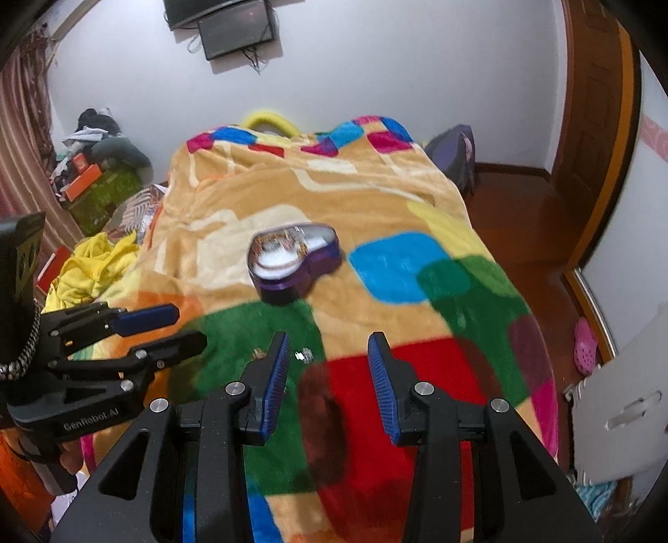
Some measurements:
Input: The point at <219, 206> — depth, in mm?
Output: 382 mm
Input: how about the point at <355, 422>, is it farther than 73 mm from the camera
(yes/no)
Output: yes
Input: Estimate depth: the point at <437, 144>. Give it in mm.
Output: 1217 mm
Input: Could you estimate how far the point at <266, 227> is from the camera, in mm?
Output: 347 mm
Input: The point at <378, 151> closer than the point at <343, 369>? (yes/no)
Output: no
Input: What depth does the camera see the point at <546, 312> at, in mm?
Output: 743 mm
